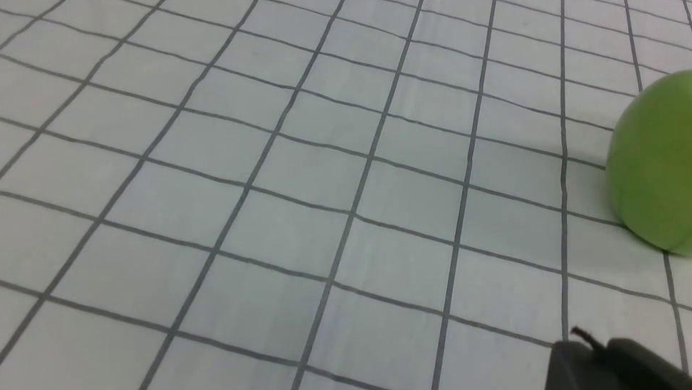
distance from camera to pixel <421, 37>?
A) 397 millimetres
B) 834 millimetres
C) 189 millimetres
A
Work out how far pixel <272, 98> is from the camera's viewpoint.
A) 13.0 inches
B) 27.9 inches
A
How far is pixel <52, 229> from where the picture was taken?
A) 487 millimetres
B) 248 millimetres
B
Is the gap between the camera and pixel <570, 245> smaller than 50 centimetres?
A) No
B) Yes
B
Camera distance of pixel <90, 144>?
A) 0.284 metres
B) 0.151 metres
A
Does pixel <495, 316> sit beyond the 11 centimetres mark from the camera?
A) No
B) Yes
B
